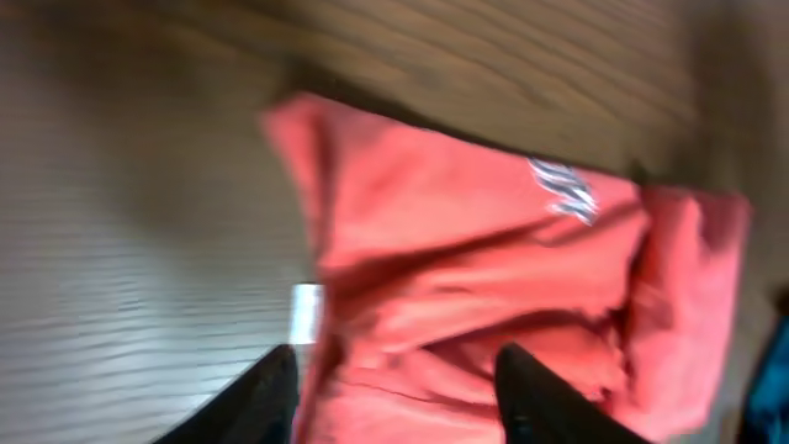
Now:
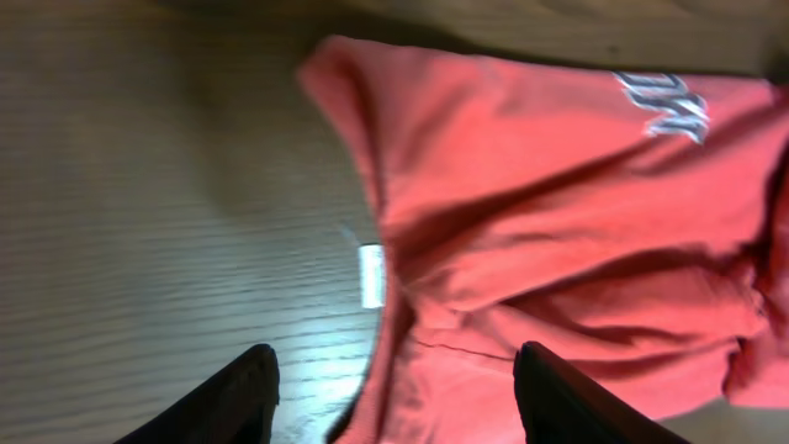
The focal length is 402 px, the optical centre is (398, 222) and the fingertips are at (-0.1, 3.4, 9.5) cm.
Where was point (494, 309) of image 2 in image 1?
[413, 352]
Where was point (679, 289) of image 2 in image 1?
[564, 343]
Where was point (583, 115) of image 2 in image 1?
[502, 189]
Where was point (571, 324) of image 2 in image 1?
[477, 370]
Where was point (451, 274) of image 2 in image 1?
[381, 317]
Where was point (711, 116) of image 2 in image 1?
[597, 204]
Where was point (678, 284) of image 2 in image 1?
[563, 339]
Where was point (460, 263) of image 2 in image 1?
[390, 308]
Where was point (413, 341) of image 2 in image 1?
[337, 379]
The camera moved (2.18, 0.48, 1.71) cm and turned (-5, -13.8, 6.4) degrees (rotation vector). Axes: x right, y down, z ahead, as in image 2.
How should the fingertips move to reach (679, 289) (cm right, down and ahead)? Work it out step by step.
Match in image 1: (564, 343)
Lens distortion: small, but there's too little parallax to triangulate reliably
Estimated depth ~ 23.6 cm
Right of the camera ~ 16.8 cm
Down from the camera ~ 4.0 cm
Offset = (right, down, depth) - fingertips = (16.8, 4.0, 23.6) - (-0.1, 3.4, 9.5) = (16.9, 0.6, 14.1) cm
Is that point where the fingertips would close? no
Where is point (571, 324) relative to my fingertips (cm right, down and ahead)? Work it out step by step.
Match in image 1: (477, 370)
Lens distortion: small
With the camera's turn undone = (477, 370) rotated by (5, 13.8, -6.4) degrees = (596, 326)
Disparity in x = 596 - 571 = 25 px
Pixels from centre = 596 - 398 = 198 px
Depth = (focal length * move right - pixels from centre * move ahead) / disparity = (402 * 2.18 - 198 * 1.71) / 25 = (876.36 - 338.58) / 25 = 537.78 / 25 = 21.5 cm
Right of the camera = (x - centre x) * depth / focal length = (571 - 398) * 21.5 / 402 = 9.3 cm
Down from the camera = (y - centre y) * depth / focal length = (324 - 222) * 21.5 / 402 = 5.5 cm
Offset = (right, down, depth) - fingertips = (9.3, 5.5, 21.5) - (-0.1, 3.4, 9.5) = (9.4, 2.1, 12.0) cm
Is that point where the fingertips would close? no
